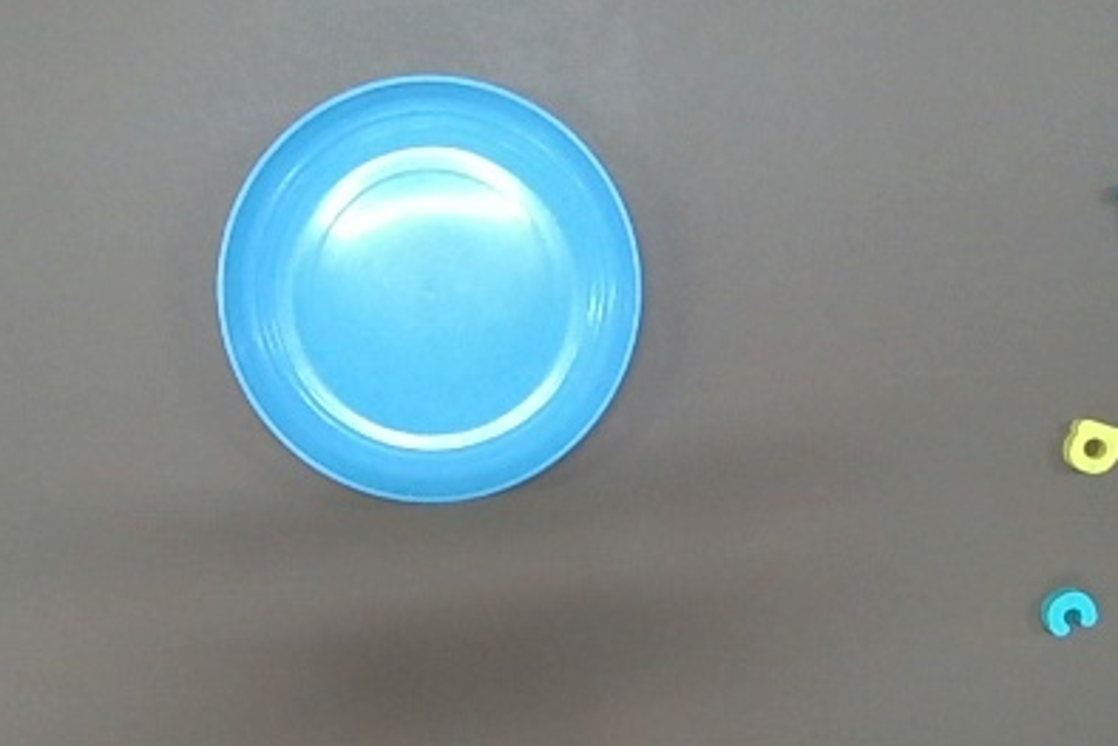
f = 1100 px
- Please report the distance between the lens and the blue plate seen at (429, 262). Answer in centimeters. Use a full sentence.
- Relative to the camera, the blue plate seen at (429, 262) sits at a depth of 53.0 cm.
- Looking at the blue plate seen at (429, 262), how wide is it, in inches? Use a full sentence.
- Side to side, the width of the blue plate seen at (429, 262) is about 7.8 in.
